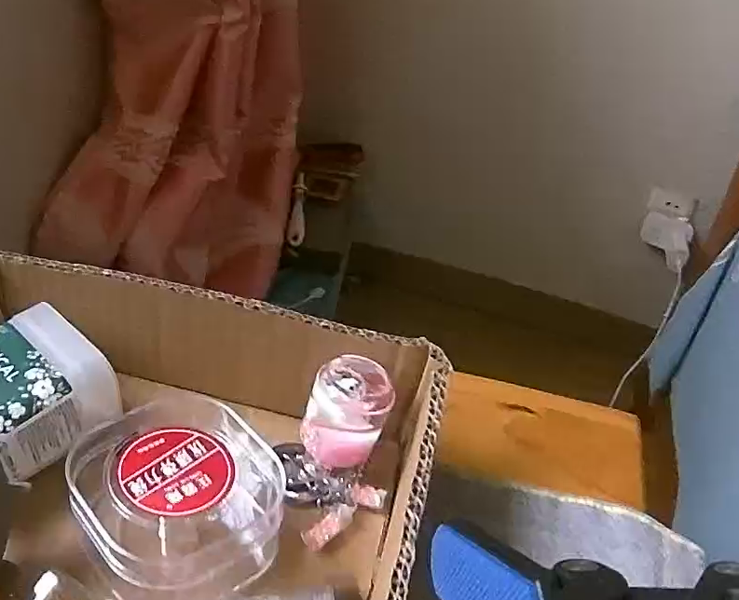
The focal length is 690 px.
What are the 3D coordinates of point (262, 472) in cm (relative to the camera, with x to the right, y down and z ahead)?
(-3.8, 6.3, 24.5)

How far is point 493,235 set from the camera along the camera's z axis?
3.987ft

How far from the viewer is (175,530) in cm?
21.7

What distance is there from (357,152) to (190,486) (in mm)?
946

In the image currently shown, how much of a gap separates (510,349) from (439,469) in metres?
0.93

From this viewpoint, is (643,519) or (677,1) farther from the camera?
(677,1)

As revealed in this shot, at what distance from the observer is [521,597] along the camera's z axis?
101 mm

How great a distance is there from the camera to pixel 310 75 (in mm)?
1087

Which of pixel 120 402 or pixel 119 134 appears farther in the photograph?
pixel 119 134

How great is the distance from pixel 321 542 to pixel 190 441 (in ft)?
0.23

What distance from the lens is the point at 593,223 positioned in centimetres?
115.4

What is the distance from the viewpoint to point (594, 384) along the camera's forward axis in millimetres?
1205

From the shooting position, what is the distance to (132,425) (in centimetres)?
25.2

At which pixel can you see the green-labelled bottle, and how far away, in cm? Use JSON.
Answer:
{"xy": [6, 385], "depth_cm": 25.0}

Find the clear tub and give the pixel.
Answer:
(175, 493)

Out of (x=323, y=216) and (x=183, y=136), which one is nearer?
(x=183, y=136)

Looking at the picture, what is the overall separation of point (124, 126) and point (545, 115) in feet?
2.10

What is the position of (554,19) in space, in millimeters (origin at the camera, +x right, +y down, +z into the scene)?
(294, -417, 959)

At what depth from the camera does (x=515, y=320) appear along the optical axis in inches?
50.51
